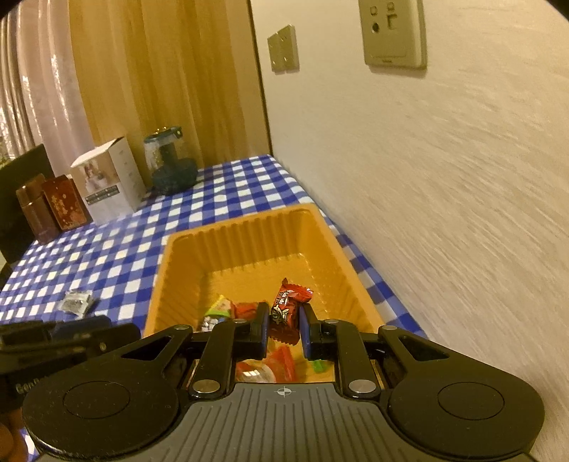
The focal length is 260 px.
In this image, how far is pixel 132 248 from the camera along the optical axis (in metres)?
0.472

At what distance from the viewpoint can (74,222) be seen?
1.927ft

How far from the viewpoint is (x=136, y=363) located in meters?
0.060

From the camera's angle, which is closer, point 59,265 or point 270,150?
point 59,265

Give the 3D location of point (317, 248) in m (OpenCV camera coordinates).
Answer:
(0.042, 0.004, 0.332)

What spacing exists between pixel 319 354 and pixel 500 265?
0.496 feet

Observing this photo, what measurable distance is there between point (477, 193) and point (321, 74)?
0.280m

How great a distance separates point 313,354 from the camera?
9.3cm

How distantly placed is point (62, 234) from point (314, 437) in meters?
0.859

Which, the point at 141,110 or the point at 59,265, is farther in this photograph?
the point at 141,110

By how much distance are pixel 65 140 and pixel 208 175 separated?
1.289 meters

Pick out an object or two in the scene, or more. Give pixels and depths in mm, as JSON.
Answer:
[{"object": "red candy packet", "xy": [286, 309], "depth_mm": 140}, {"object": "tray", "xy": [249, 219], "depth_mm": 361}]

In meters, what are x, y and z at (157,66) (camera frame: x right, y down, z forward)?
(-0.331, -0.472, 0.529)

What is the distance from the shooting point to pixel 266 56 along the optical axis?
526 millimetres

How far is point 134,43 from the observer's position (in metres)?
0.465

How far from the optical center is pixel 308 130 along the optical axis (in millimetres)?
444

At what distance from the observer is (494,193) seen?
0.135m

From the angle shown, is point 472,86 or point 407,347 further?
point 472,86
